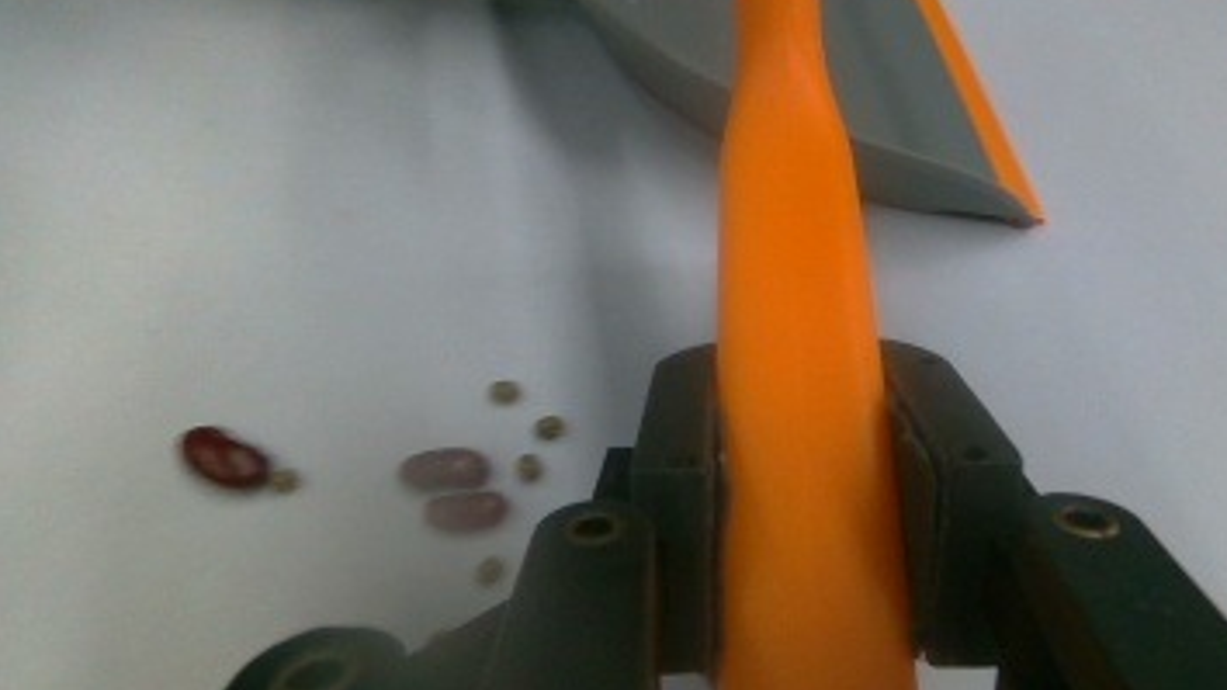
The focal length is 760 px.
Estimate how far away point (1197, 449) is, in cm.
19.4
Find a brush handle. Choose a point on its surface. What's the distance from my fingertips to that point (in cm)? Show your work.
Where the fingertips would meet: at (789, 406), depth ≈ 11.2 cm
Brush handle: at (795, 296), depth ≈ 9.2 cm
Ahead = object depth - fingertip depth = 9.2 - 11.2 = -2.0 cm
Right of the fingertips ≈ -0.1 cm
Down from the fingertips ≈ -1.5 cm
Straight-line distance = sqrt(ahead^2 + right^2 + down^2) = sqrt((-2.0)^2 + (-0.1)^2 + (-1.5)^2) = 2.5 cm
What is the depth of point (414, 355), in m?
0.16
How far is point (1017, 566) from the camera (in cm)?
6.9
